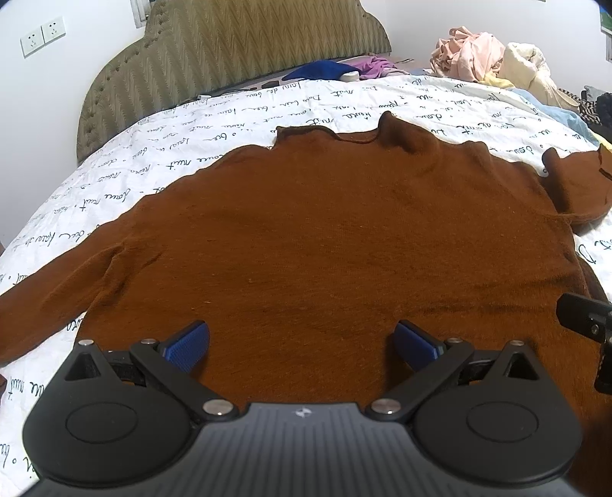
[request] Quick sanity check: the spot at pixel (x=202, y=351) more than 7 centimetres out from the camera?
[1] Yes
[2] No
[reply] [1] Yes
[request] Quick sanity check: the spot at pixel (x=322, y=15) more than 60 centimetres out from the camera?
[1] No
[2] Yes
[reply] [2] Yes
[request] Quick sanity check: the spot at pixel (x=493, y=148) more than 16 centimetres out from the camera?
[1] No
[2] Yes
[reply] [2] Yes
[request] Quick sanity check: the spot at pixel (x=203, y=188) more than 70 centimetres out from the camera?
[1] No
[2] Yes
[reply] [1] No
